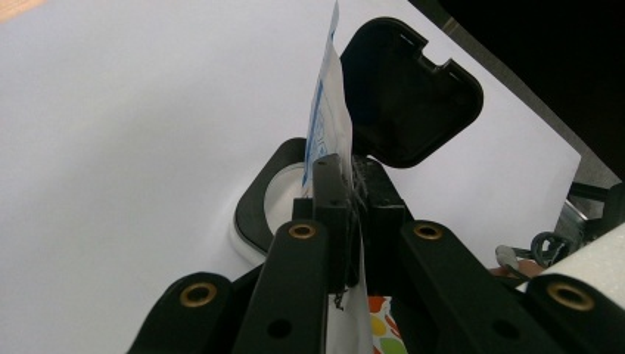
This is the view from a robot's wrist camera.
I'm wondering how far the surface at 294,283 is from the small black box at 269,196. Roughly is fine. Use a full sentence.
From the small black box at 269,196 to the surface at 294,283 it is 13 centimetres.

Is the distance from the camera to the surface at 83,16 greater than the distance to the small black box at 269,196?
yes

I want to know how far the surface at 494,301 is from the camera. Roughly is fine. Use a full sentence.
The camera sees the surface at 494,301 at a depth of 5 centimetres.

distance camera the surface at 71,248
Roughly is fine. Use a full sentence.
The surface at 71,248 appears at a camera distance of 21 centimetres.

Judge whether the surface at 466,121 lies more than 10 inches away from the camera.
no

